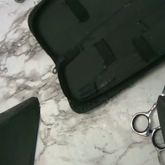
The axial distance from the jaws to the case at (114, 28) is 16 cm.
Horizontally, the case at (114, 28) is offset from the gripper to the right.
